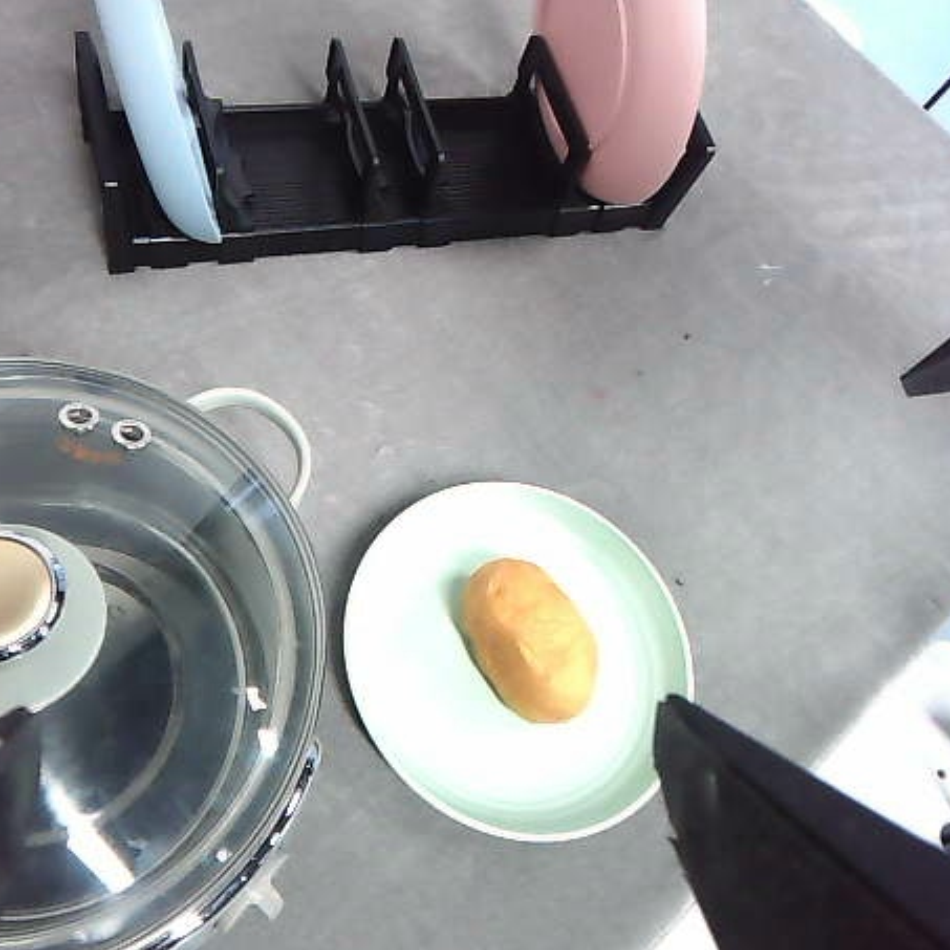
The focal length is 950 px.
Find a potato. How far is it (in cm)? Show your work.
Location: (533, 644)
Endpoints: (481, 567), (578, 714)
Size in pixels = sqrt((578 - 481)^2 + (714 - 567)^2) = 176 px
Actual size: about 9.5 cm
Distance from the camera = focal length * actual size / size in pixels = 950 * 9.5 / 176 = 51.3 cm
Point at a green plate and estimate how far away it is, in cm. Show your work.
Location: (519, 781)
Endpoints: (455, 816), (574, 502)
Size in pixels = sqrt((574 - 455)^2 + (816 - 502)^2) = 336 px
Actual size: about 20.1 cm
Distance from the camera = focal length * actual size / size in pixels = 950 * 20.1 / 336 = 56.8 cm
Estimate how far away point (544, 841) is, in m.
0.518
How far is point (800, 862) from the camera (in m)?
0.092
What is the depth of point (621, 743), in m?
0.547
